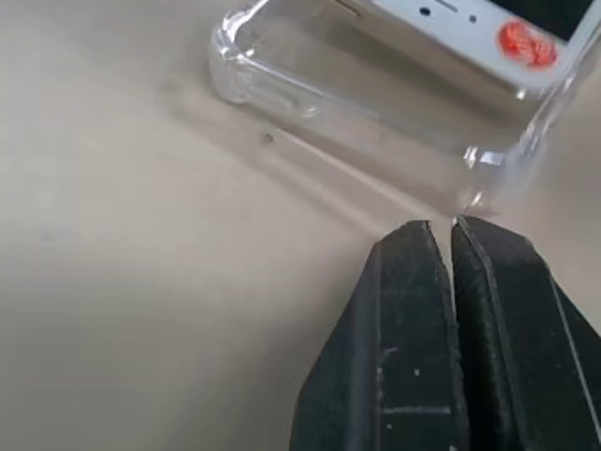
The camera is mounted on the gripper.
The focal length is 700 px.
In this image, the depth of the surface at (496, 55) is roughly 12cm.
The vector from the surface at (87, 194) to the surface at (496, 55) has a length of 7cm.
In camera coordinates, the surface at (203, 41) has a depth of 13cm.
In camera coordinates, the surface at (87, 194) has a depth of 11cm.
